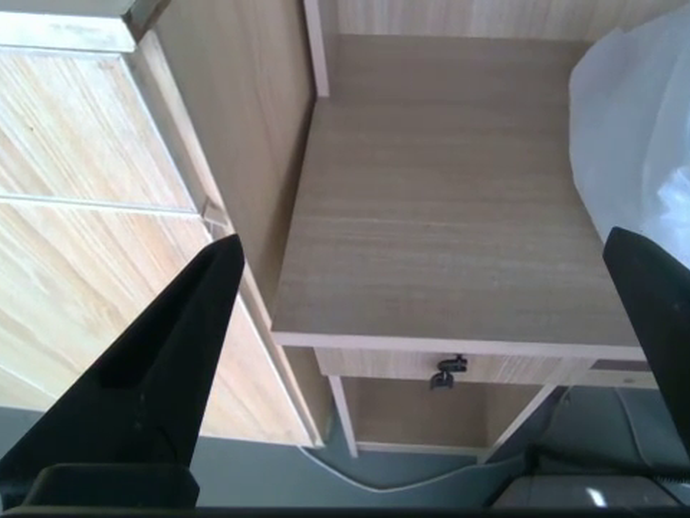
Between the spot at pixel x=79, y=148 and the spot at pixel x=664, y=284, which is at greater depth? The spot at pixel x=79, y=148
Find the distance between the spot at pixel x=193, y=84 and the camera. About 30.7 cm
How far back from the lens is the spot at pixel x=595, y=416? About 102.2 cm
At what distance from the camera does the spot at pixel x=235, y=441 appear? About 104.2 cm
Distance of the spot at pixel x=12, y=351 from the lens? About 73.2 cm
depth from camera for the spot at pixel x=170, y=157 About 31.0 cm
